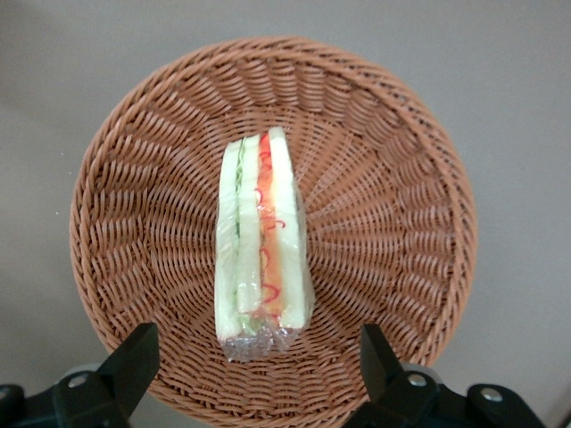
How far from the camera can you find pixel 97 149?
244 mm

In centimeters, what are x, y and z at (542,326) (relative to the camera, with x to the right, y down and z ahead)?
(22.4, 9.5, 30.2)

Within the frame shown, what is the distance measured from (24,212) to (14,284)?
0.228 feet

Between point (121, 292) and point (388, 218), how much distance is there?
0.222 metres

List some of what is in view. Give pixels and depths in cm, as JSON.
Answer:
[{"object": "basket", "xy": [383, 206], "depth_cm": 27.6}, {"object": "sandwich", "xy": [262, 240], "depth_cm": 19.4}]

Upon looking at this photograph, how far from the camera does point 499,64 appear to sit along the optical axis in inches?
10.73

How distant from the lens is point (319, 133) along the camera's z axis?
27.3 cm

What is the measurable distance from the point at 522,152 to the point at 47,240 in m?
0.417

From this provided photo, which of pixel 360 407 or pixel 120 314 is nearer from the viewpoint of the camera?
pixel 360 407

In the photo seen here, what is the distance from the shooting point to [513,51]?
10.65 inches

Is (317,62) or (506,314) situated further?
(506,314)

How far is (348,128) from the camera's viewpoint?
0.270 meters

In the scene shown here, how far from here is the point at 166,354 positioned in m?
0.283

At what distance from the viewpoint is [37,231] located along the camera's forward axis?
1.016 ft

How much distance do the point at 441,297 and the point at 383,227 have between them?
0.067 meters

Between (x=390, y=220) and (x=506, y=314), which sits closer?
(x=390, y=220)

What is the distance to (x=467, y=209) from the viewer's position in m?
0.232

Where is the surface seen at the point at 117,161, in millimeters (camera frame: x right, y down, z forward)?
(-126, -42, 254)
